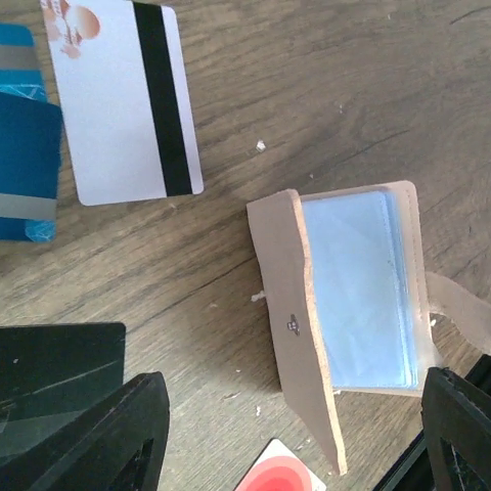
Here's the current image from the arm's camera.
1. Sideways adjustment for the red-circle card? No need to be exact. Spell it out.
Left: one centimetre
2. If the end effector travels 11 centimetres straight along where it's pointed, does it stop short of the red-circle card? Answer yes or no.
No
